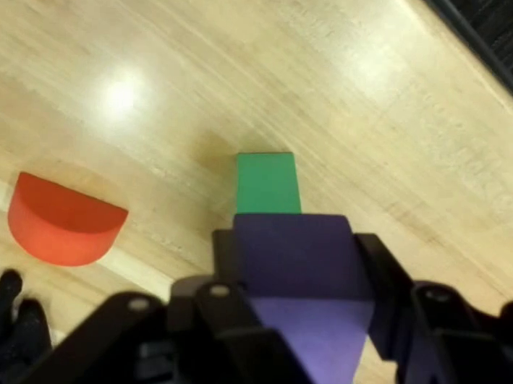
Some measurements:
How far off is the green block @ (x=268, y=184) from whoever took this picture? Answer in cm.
approx. 31.9 cm
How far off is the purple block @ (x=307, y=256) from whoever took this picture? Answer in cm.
approx. 15.5 cm
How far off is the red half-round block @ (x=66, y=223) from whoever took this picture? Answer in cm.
approx. 35.2 cm
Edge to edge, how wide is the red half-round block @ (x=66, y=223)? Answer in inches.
approx. 2.9 in
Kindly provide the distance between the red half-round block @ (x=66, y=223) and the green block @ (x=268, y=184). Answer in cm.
approx. 13.7 cm
